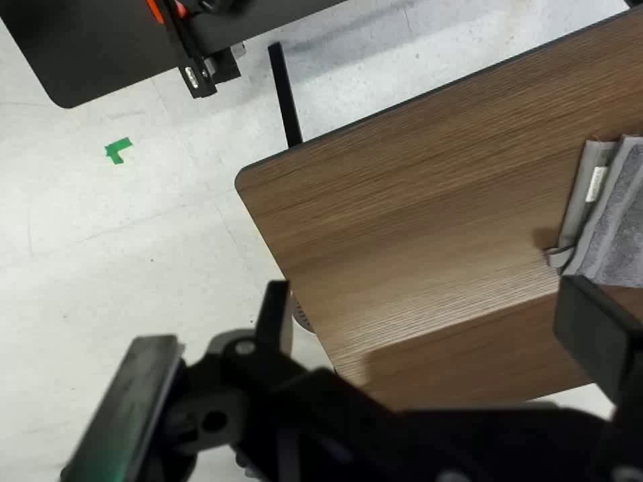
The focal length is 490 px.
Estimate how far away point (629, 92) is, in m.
0.501
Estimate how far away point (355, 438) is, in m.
0.078
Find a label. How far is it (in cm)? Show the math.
Pixel: (601, 171)
Opposite edges: (588, 202), (602, 167)
Size in pixels = sqrt((602 - 588)^2 + (202 - 167)^2) = 38 px
Physical size ≈ 4.1 cm
Distance from the camera = focal length * physical size / size in pixels = 490 * 4.1 / 38 = 52.9 cm
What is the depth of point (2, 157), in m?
1.346
